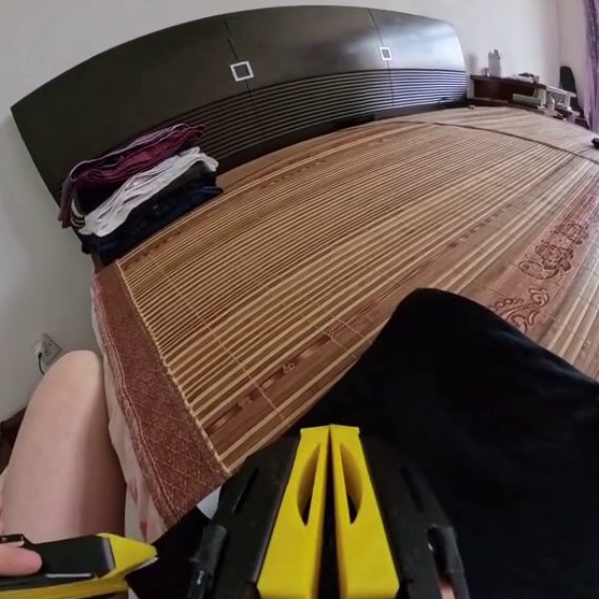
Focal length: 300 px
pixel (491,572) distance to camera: 103 mm
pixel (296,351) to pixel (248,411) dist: 79 mm
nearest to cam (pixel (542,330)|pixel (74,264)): pixel (542,330)
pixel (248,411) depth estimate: 263 mm
